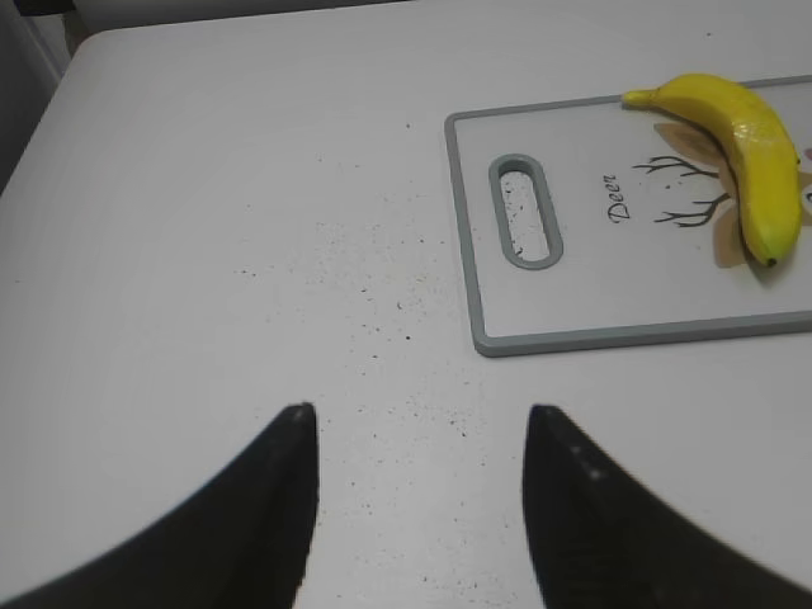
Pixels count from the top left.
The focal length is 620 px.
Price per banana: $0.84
Compute the distance along the gripper's forward axis from the finger tips to the board located at 596,292. Measure in mm.
~263 mm.
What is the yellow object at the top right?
It is a banana.
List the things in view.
Banana, cutting board, table, gripper fingers
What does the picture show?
A yellow banana rests on a white cutting board with a grey rim, on a pale table in front of two dark gripper fingers.
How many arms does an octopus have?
An octopus has eight arms.
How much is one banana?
$0.84
